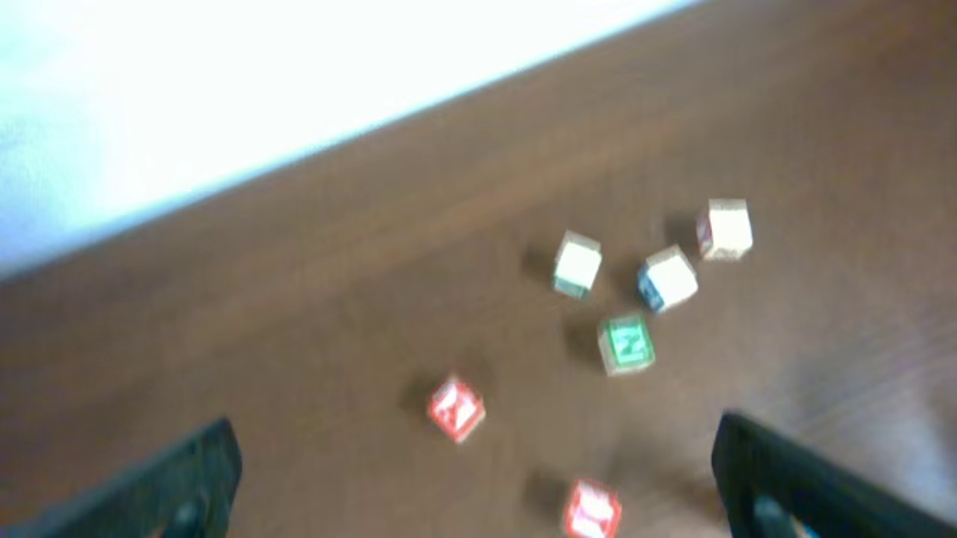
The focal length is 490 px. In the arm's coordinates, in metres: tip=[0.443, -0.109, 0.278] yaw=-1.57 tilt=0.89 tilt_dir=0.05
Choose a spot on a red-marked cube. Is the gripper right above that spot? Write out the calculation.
Red-marked cube: pixel (456, 408)
Where the gripper would land: (501, 479)
Gap right in the picture: about -0.030 m
Gap up in the picture: about 0.045 m
Picture right, in the arm's axes = (cos(yaw), sin(yaw)) = (cos(-1.57), sin(-1.57)) = (0.001, -1.000)
Picture up, in the arm's axes = (-sin(yaw), cos(yaw)) = (1.000, 0.001)
Move = gap right * picture right + gap up * picture up = -0.030 * (0.001, -1.000) + 0.045 * (1.000, 0.001) = (0.045, 0.030) m
Target = tip + move = (0.443, -0.109) + (0.045, 0.030) = (0.488, -0.079) m
Length of the move = sqrt(0.045^2 + 0.030^2) = 0.054 m
Lined up (within 0.02 m)? 0.054 >= 0.02, so no
